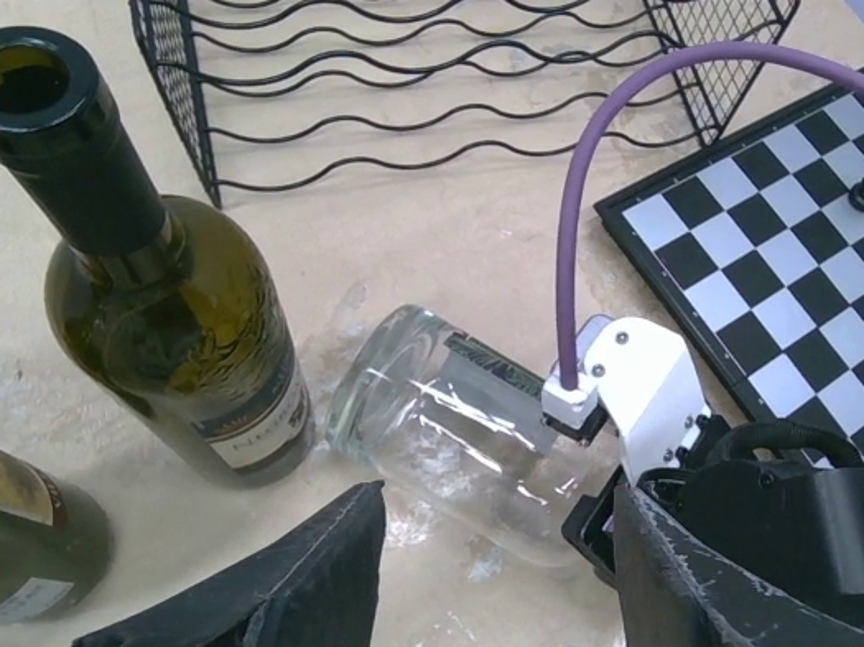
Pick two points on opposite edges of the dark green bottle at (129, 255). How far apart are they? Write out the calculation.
True size ≈ 6.2 cm
Endpoints: (52, 324), (193, 200)
Apparent size = sqrt((193 - 52)^2 + (324 - 200)^2) = 188 px
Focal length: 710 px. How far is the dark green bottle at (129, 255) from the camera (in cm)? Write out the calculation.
Distance = focal length * true size / apparent size = 710 * 6.2 / 188 = 23.4 cm
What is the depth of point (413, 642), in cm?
39.9
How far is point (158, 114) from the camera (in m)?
0.478
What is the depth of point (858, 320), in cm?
50.8
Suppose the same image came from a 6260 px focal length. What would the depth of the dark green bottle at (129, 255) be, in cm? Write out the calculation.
Distance = focal length * true size / apparent size = 6260 * 6.2 / 188 = 206.4 cm
